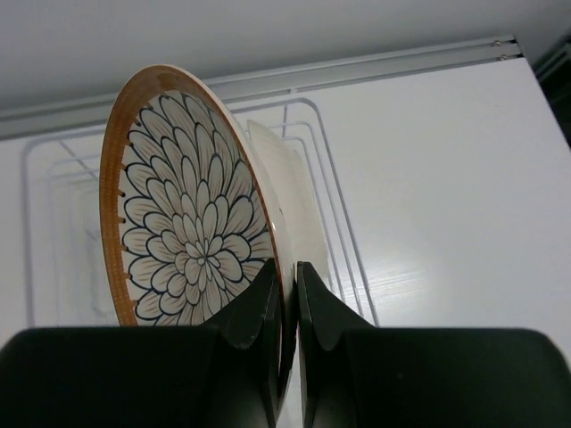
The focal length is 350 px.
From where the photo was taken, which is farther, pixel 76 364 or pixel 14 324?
pixel 14 324

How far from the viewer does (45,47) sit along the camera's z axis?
0.433 meters

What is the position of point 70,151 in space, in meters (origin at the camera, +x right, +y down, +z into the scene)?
(-0.290, -0.088, 0.456)

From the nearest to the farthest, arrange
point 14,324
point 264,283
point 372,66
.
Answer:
point 264,283 < point 14,324 < point 372,66

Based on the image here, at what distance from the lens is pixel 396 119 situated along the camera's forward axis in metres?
0.523

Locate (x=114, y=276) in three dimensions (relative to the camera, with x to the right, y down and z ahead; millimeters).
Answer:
(-127, 42, 250)

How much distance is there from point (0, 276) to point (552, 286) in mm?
705

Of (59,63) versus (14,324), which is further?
(59,63)

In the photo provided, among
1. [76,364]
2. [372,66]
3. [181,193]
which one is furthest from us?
[372,66]

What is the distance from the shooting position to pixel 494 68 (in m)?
0.566

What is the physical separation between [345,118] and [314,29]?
137mm

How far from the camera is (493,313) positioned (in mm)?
453

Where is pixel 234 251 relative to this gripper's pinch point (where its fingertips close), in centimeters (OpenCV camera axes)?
(-2.8, -0.4, 3.8)

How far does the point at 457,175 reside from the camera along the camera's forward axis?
1.656 ft

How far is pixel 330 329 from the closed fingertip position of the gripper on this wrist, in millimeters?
73

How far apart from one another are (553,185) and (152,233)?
558 millimetres

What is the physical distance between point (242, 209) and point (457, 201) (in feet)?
1.342

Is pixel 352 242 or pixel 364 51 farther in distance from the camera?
pixel 364 51

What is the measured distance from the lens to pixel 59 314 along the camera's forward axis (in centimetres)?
41.0

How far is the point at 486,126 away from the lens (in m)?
0.533

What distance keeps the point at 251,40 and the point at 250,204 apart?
0.418 meters

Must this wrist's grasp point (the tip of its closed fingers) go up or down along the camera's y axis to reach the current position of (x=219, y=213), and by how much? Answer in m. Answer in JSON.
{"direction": "up", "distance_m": 0.024}

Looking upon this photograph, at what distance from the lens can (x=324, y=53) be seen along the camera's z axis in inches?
22.15

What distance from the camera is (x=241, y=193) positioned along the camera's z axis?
0.174m

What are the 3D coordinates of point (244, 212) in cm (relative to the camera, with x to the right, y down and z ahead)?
(-2.4, -0.3, 17.6)

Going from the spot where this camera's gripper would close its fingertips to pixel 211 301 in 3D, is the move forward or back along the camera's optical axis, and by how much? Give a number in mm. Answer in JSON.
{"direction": "forward", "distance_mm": 58}

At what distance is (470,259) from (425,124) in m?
0.207
